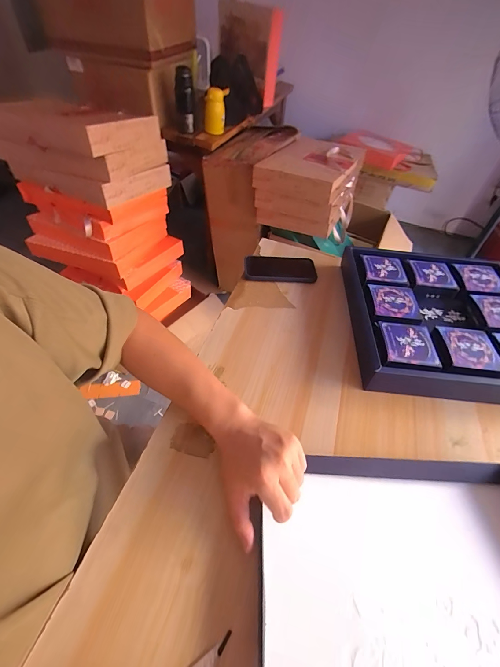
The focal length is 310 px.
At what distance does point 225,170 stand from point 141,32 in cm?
47.5

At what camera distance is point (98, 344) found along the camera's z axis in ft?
1.284

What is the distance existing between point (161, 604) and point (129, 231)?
1.094 metres

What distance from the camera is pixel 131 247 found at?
1181mm

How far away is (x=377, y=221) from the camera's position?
64.92 inches

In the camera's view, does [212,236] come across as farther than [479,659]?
Yes

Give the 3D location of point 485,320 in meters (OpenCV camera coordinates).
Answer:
(0.446, -0.026, 0.578)

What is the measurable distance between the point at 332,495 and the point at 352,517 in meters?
0.031

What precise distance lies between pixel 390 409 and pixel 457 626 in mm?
251

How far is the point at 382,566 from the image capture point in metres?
0.349

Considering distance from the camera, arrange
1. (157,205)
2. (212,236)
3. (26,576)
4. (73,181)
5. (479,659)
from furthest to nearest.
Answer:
(212,236), (157,205), (73,181), (479,659), (26,576)

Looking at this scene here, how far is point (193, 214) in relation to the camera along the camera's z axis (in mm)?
2233

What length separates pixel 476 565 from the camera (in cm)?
35.5

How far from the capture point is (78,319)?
1.161 ft

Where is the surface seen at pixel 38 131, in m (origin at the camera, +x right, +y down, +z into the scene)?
(-0.647, -0.618, 0.941)

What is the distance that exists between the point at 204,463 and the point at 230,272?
1366 millimetres

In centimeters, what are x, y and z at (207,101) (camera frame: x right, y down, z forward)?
(-16.4, -89.3, 117.0)

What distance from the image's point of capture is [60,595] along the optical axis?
31.3 centimetres

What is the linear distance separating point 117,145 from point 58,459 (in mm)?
977

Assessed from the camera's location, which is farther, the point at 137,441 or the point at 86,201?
the point at 86,201

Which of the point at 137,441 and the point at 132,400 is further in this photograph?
the point at 132,400

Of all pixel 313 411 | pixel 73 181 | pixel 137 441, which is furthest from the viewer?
pixel 73 181

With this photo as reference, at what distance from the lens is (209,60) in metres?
1.550
